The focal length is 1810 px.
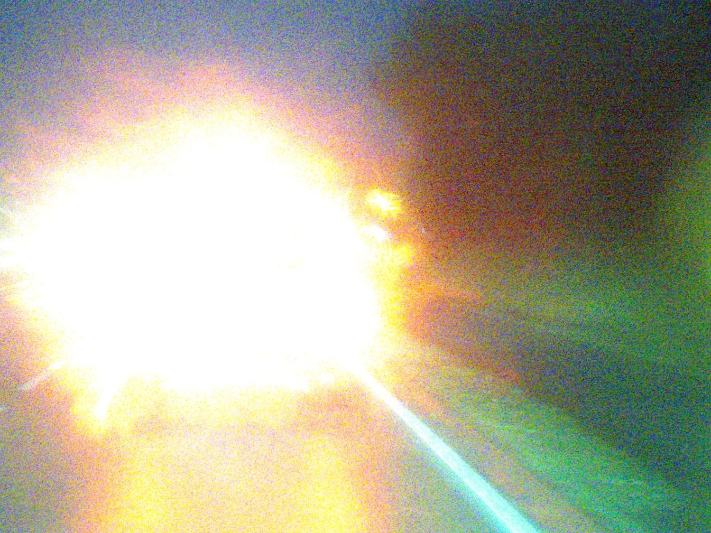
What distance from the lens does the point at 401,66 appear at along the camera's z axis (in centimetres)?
7058

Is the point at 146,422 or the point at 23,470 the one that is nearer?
the point at 23,470

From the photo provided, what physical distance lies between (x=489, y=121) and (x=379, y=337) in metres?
43.8

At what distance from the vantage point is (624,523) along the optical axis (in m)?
8.99

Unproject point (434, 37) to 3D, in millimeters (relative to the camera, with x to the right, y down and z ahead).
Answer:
(3055, -8740, 69892)

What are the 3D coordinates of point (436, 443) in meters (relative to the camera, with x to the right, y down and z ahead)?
(0.60, 1.29, 13.31)

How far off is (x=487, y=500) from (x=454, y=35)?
47763 mm

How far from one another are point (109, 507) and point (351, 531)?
1.47m

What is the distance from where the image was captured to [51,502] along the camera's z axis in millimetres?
9748

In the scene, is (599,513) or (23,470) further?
(23,470)

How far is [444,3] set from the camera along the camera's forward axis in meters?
70.0

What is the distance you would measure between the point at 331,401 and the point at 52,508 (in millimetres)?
5093

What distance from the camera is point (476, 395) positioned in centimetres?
1518

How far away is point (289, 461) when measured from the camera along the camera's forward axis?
11.9 metres

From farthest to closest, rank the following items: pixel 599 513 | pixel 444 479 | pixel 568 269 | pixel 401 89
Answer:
pixel 401 89 > pixel 568 269 > pixel 444 479 > pixel 599 513

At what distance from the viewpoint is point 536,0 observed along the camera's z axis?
57338 millimetres

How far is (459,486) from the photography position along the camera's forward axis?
10.5 meters

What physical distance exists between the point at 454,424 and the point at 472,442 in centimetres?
148

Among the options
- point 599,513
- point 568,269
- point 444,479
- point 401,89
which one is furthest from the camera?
point 401,89

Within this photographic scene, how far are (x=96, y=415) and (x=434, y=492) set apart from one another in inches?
184

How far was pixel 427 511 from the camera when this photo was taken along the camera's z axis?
949 centimetres

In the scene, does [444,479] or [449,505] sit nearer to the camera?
[449,505]

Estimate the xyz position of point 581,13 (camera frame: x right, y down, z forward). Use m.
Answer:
(5.29, -5.91, 42.81)
